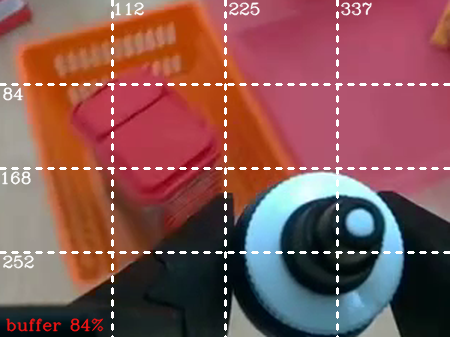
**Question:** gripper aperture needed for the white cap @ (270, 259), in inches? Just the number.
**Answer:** 1.1

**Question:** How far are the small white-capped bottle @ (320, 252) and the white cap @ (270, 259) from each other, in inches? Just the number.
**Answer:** 0.4

